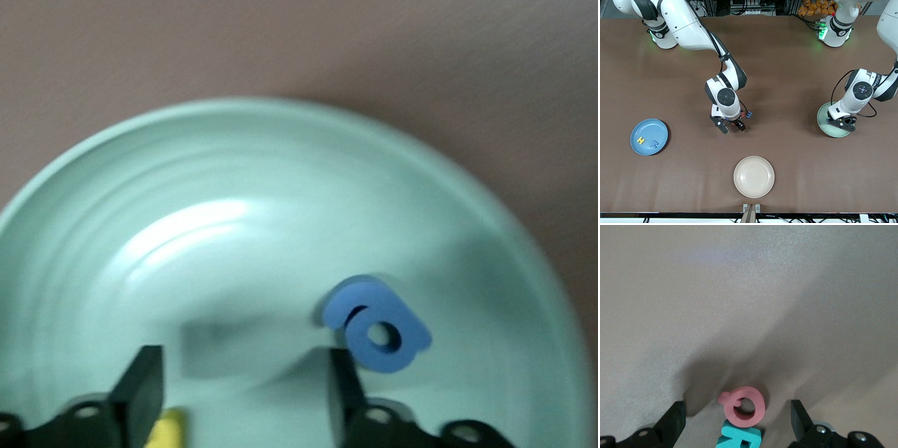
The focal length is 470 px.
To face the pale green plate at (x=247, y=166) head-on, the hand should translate 0.002 m to the right and 0.076 m up.
